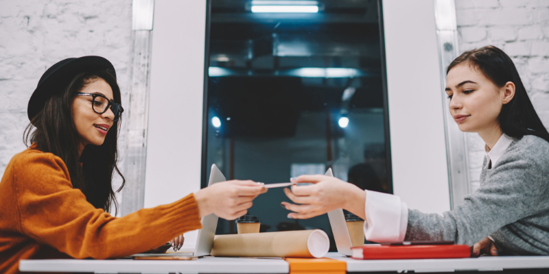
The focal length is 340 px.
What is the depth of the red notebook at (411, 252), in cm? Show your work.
Endpoints: (351, 252), (470, 251)
Real span ≈ 26.1 cm
Span in pixels = √((470 − 351)² + (252 − 251)²) = 119 px
Distance from the camera = focal length × real span / span in pixels = 340 × 26.1 / 119 = 74.6 cm
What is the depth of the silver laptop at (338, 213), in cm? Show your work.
Endpoints: (325, 173), (347, 255)
Real span ≈ 26.1 cm
Span in pixels = √((347 − 325)² + (255 − 173)²) = 85 px
Distance from the camera = focal length × real span / span in pixels = 340 × 26.1 / 85 = 104.4 cm
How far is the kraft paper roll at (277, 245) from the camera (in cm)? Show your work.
Endpoints: (213, 243), (329, 243)
Real span ≈ 32.0 cm
Span in pixels = 329 − 213 = 116 px
Distance from the camera = focal length × real span / span in pixels = 340 × 32.0 / 116 = 93.8 cm
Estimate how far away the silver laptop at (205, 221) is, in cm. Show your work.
Endpoints: (215, 164), (133, 256)
Real span ≈ 36.5 cm
Span in pixels = √((215 − 133)² + (256 − 164)²) = 123 px
Distance from the camera = focal length × real span / span in pixels = 340 × 36.5 / 123 = 100.9 cm
